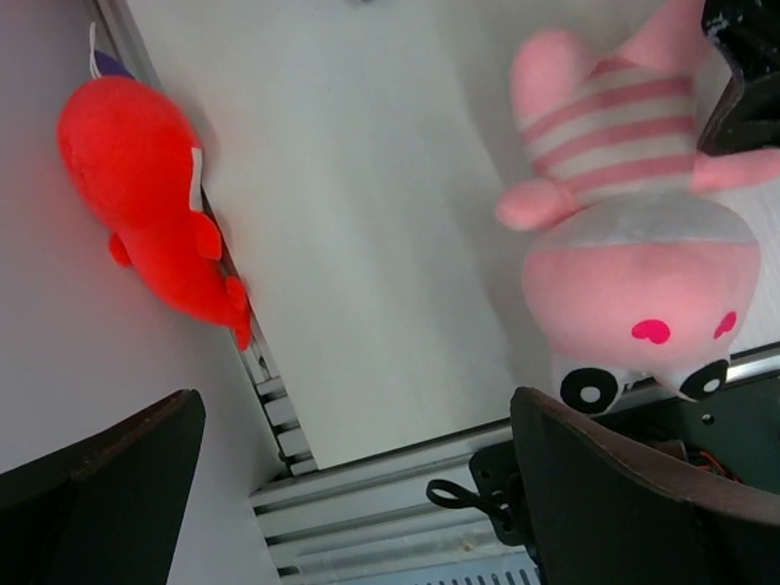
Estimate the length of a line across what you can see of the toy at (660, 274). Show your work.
Physical size ≈ 18.0 cm
Opposite edges: (608, 55), (691, 399)
Apparent size = √((691 - 608)² + (399 - 55)²) = 354 px
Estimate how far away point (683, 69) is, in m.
0.243
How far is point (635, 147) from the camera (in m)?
0.254
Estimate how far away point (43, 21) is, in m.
0.453
